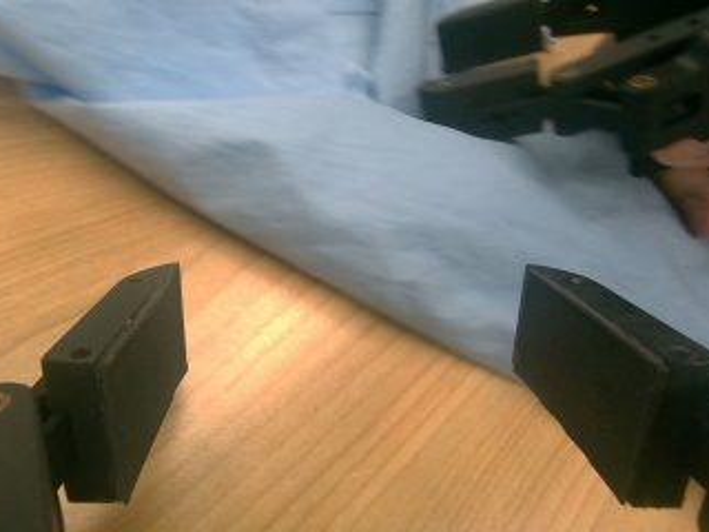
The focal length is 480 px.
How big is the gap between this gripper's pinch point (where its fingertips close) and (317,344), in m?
0.019

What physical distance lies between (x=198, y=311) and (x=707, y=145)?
15.9cm

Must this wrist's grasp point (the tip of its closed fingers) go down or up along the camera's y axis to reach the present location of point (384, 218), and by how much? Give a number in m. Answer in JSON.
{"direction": "up", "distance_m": 0.019}

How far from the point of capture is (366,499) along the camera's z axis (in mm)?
108

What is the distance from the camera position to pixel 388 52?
179mm

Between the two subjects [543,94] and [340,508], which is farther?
[543,94]

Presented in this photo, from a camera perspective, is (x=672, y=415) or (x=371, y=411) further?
(x=371, y=411)

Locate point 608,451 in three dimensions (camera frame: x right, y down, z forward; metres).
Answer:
(0.038, 0.028, 0.076)

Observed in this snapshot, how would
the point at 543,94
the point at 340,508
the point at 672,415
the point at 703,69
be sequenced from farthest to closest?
the point at 543,94 → the point at 703,69 → the point at 340,508 → the point at 672,415

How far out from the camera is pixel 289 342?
0.123 meters

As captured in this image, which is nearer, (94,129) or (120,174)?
(94,129)

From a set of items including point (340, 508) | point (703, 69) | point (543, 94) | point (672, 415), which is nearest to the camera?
point (672, 415)

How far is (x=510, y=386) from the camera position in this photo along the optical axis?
0.134 meters

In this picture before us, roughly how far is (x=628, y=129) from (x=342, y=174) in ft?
0.269

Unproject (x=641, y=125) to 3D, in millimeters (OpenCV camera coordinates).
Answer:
(77, -38, 136)

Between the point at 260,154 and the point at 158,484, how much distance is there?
77 millimetres

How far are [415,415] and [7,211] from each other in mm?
117

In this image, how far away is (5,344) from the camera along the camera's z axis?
0.325 ft

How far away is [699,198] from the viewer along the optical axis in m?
0.178

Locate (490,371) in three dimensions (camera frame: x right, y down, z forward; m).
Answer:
(0.036, 0.028, 0.132)

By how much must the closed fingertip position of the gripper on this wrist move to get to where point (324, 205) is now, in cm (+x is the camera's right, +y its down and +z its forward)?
(-0.6, -2.2, 0.1)

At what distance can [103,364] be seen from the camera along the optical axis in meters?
0.060

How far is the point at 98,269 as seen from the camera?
116 mm

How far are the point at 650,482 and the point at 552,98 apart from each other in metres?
0.115

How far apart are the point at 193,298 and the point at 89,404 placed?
0.203 ft

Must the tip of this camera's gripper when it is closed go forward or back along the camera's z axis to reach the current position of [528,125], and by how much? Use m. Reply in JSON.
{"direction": "forward", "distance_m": 0.045}

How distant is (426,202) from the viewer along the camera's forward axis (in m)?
0.126
